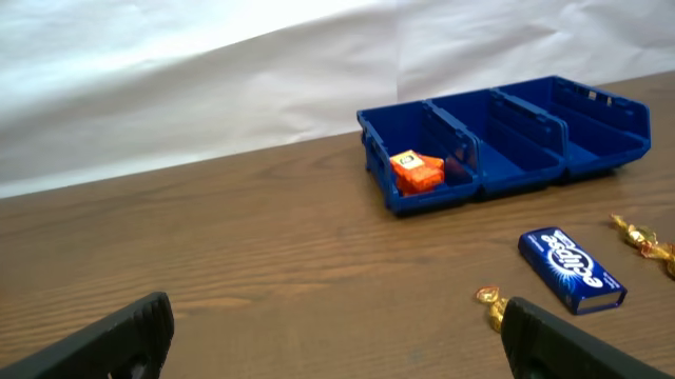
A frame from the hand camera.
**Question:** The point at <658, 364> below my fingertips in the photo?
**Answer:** yes

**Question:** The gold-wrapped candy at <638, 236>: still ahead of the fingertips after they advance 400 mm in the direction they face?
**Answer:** no

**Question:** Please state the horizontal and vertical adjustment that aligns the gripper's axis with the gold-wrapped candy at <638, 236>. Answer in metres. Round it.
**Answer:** right by 0.27 m; down by 0.10 m

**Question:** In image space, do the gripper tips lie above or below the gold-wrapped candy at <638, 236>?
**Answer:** below

